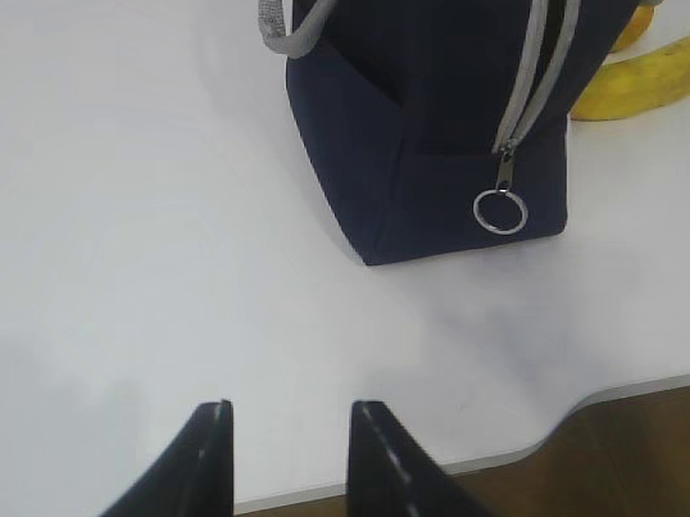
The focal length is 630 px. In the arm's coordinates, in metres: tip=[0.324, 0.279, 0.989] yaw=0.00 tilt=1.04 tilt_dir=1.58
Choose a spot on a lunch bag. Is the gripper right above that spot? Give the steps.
Lunch bag: pixel (434, 123)
Where the gripper would land: below the image
Gap right in the image ≈ 0.073 m
Gap up in the image ≈ 0.220 m
Image right, in the arm's axes = (cos(yaw), sin(yaw)) = (cos(0.00), sin(0.00)) = (1.000, 0.000)
Image up, in the arm's axes = (-sin(yaw), cos(yaw)) = (0.000, 1.000)
Move = gap right × image right + gap up × image up = 0.073 × (1.000, 0.000) + 0.220 × (0.000, 1.000) = (0.073, 0.220) m
New position = tip + move = (0.324, 0.279) + (0.073, 0.220) = (0.397, 0.499) m
Distance to move = √(0.073² + 0.220²) = 0.232 m
Lined up (within 0.02 m)? 0.232 ≥ 0.02, so no
